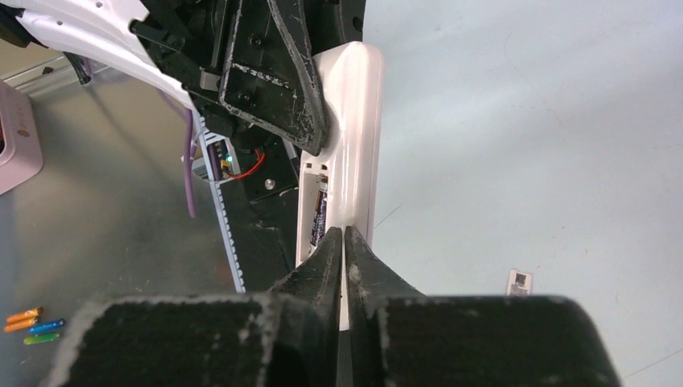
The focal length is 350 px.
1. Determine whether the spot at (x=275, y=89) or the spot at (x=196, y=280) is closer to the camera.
the spot at (x=275, y=89)
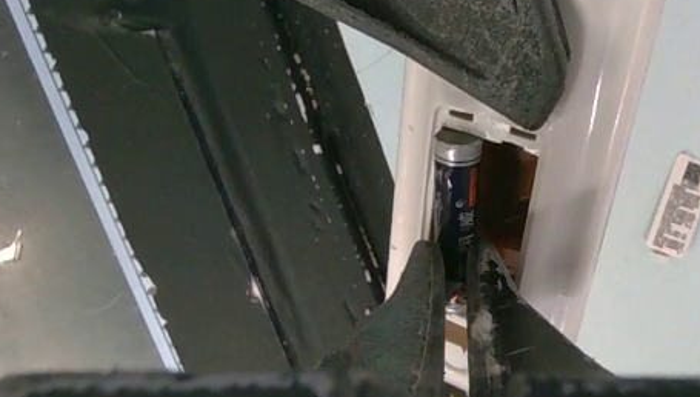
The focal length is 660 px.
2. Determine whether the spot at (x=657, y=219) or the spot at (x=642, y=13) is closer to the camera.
the spot at (x=642, y=13)
